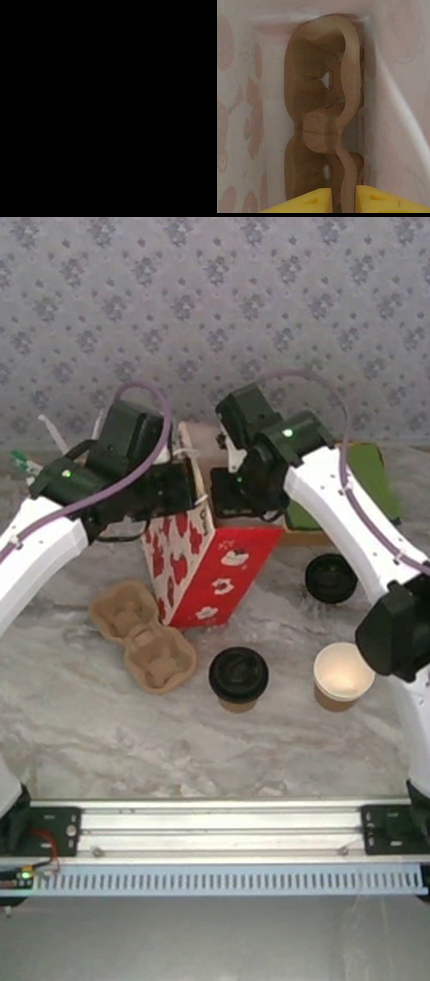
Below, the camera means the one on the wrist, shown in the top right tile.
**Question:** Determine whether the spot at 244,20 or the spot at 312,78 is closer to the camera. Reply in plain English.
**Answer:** In the comparison between the spot at 244,20 and the spot at 312,78, the closer to the camera is the spot at 244,20.

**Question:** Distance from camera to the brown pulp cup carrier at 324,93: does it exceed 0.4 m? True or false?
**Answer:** false

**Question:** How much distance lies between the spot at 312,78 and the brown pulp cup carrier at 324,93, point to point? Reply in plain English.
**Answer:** The direct distance between the spot at 312,78 and the brown pulp cup carrier at 324,93 works out to 0.021 m.

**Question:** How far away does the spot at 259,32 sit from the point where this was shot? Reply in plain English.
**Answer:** The spot at 259,32 has a depth from the camera of 0.239 m.

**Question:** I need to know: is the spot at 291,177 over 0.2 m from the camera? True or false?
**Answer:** true

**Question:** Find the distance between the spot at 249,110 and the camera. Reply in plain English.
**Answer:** The spot at 249,110 sits 0.213 m from the camera.

